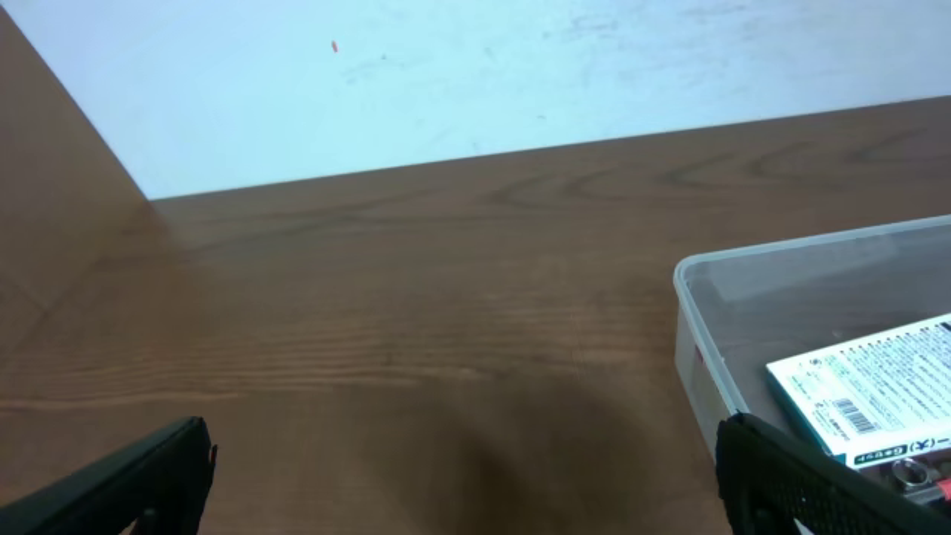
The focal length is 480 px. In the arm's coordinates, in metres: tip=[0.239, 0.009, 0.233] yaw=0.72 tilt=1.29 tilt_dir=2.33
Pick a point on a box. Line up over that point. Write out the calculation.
Box: pixel (783, 297)
Spot straight below the gripper: below the picture
Error right in the picture ≈ 0.198 m
Error up in the picture ≈ 0.195 m
Picture right, in the arm's axes = (cos(yaw), sin(yaw)) = (cos(0.72), sin(0.72)) = (0.752, 0.659)
Picture up, in the arm's axes = (-sin(yaw), cos(yaw)) = (-0.659, 0.752)
Move = error right × picture right + error up × picture up = 0.198 × (0.752, 0.659) + 0.195 × (-0.659, 0.752) = (0.020, 0.277) m
New position = tip + move = (0.239, 0.009) + (0.020, 0.277) = (0.259, 0.286) m
Distance to move = √(0.020² + 0.277²) = 0.278 m
Lined up to begin with (within 0.02 m)? 0.278 ≥ 0.02, so no
